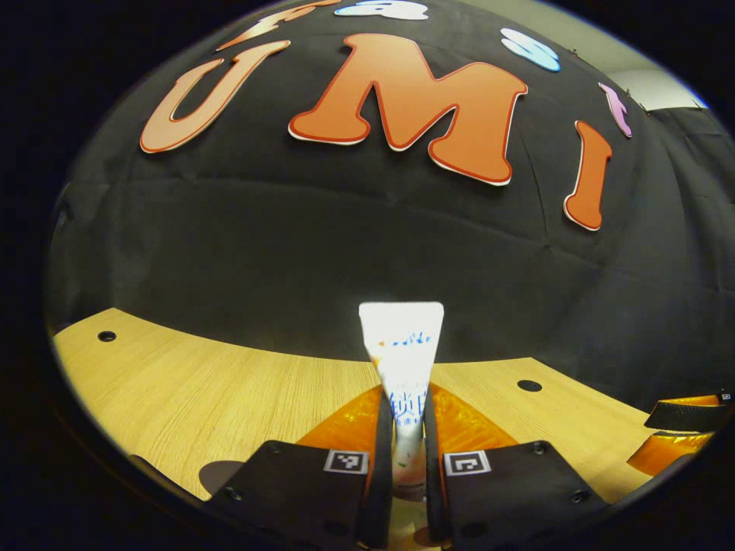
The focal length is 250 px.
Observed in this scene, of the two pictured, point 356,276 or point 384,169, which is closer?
point 384,169

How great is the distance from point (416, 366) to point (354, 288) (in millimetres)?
296

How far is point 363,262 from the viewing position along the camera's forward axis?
38.1cm

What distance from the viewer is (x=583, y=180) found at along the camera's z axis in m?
0.337

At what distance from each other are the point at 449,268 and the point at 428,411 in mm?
333

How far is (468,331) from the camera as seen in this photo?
0.449 metres

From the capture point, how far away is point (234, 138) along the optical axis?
29.5cm

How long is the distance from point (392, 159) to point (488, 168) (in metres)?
0.166

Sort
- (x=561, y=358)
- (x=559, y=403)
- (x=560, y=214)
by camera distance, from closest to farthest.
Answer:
(x=559, y=403)
(x=560, y=214)
(x=561, y=358)

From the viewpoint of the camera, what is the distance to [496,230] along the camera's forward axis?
1.236 feet

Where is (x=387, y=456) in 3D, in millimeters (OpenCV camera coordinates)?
(3, 71, 62)

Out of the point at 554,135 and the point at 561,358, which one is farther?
the point at 561,358

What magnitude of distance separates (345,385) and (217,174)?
0.462 metres

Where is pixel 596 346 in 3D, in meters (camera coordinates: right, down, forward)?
(0.544, 0.200, 0.363)

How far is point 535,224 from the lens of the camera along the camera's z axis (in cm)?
37.5

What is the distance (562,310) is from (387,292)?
43.7 centimetres

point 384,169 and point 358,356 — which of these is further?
point 358,356

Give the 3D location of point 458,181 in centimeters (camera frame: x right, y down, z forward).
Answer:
(14.2, -17.5, 34.6)

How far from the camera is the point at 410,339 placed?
105 millimetres

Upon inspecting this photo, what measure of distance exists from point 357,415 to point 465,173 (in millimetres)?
393

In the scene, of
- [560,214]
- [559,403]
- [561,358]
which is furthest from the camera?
[561,358]

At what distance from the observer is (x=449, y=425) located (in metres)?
0.079

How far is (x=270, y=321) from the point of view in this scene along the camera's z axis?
406 millimetres
